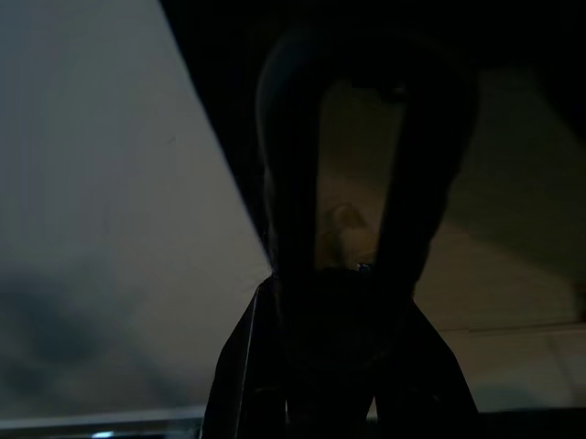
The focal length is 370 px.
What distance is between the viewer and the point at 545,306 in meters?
0.887

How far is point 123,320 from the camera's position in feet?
1.105

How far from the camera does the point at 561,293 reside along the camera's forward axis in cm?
89.1

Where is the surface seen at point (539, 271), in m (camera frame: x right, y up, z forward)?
(0.598, -0.133, 0.878)

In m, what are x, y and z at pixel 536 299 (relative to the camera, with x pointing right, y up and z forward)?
(0.596, -0.203, 0.888)

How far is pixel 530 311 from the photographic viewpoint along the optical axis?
0.884 m

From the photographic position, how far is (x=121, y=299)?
1.010ft

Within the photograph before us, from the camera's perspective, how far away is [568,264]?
87.4 cm

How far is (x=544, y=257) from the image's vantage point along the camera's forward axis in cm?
86.5

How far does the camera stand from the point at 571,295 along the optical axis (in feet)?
2.925

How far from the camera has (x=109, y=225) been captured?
239mm
